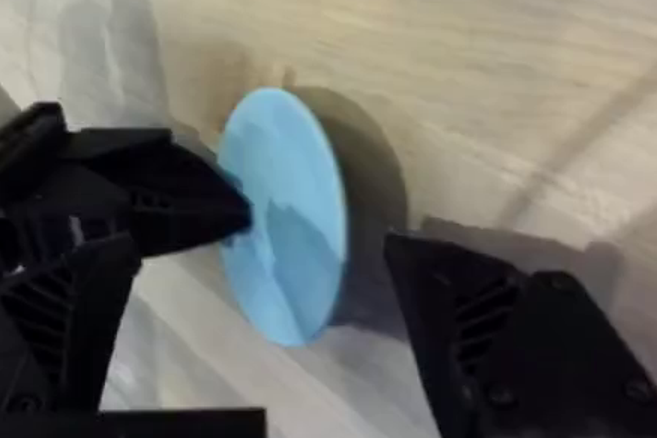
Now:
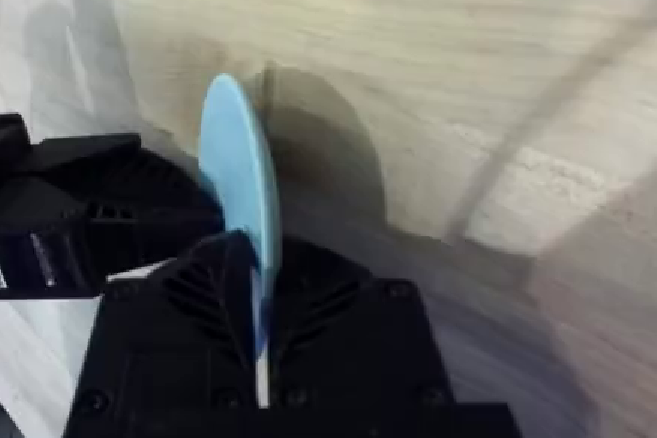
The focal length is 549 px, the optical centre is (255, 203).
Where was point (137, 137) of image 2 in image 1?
[168, 132]
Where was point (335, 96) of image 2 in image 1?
[347, 102]
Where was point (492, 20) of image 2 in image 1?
[488, 43]
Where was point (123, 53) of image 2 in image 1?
[152, 51]
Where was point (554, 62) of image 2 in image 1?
[539, 82]
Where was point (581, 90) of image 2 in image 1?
[560, 107]
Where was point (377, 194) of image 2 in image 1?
[380, 190]
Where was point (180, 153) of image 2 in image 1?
[205, 149]
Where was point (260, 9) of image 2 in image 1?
[283, 20]
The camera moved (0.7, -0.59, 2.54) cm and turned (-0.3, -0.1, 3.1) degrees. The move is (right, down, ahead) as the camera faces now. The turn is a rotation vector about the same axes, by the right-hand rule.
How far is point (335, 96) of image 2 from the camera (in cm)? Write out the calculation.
Match in image 1: (347, 102)
Lens distortion: small
Corrected for the turn = (347, 102) rotated by (0.3, 0.1, -3.1) degrees = (342, 94)
Parallax in x = 342 - 335 = 7 px, too small to triangulate
Depth ≈ 21.1 cm
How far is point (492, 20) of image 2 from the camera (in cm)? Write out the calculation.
Match in image 1: (488, 43)
Lens distortion: small
Corrected for the turn = (488, 43) rotated by (0.3, 0.1, -3.1) degrees = (480, 27)
Parallax in x = 480 - 492 = -12 px
Pixels from centre = 480 - 255 = 225 px
Depth = (focal length × move right - pixels from centre × move ahead) / parallax = (549 × 0.7 - 225 × 2.54) / (-12) = (384.3 - 571.5) / (-12) = -187.2 / (-12) = 15.6 cm
